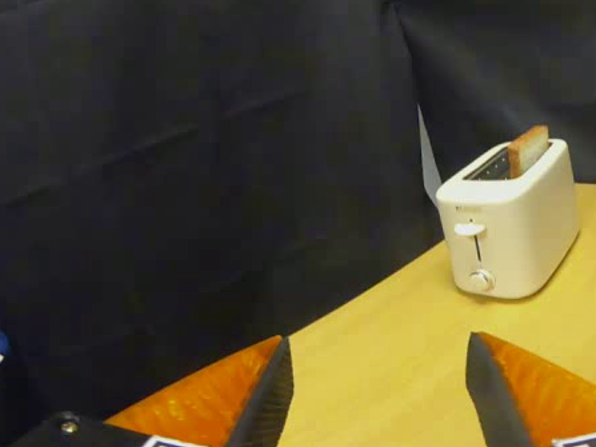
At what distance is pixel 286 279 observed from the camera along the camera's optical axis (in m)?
0.919

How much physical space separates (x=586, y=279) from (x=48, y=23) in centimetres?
95.7

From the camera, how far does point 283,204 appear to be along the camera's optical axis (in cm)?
87.9

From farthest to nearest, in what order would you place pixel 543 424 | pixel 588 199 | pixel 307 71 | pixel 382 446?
pixel 307 71, pixel 588 199, pixel 382 446, pixel 543 424

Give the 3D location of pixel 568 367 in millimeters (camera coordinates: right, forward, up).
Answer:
(254, 350, -175)

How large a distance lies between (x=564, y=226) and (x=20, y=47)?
930 millimetres

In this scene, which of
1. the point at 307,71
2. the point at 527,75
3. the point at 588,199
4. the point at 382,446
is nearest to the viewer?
the point at 382,446

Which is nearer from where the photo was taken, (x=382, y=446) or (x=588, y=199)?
(x=382, y=446)

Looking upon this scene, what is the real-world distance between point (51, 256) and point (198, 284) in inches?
11.64

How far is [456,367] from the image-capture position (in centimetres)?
42.6

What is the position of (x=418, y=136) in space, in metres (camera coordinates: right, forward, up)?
(0.276, 0.966, 0.229)

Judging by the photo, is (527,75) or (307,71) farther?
(307,71)

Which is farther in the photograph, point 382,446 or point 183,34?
point 183,34

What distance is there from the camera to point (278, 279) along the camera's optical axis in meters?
0.911

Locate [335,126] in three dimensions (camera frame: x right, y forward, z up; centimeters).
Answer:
(7.4, 88.3, 23.0)

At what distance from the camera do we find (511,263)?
462 millimetres

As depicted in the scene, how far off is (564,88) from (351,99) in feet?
1.438

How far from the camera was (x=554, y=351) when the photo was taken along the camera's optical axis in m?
0.381

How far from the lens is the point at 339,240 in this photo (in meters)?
0.949

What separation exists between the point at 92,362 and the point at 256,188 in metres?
0.542

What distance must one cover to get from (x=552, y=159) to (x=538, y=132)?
47 millimetres

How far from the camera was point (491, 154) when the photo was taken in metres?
0.558

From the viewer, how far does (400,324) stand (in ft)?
1.768
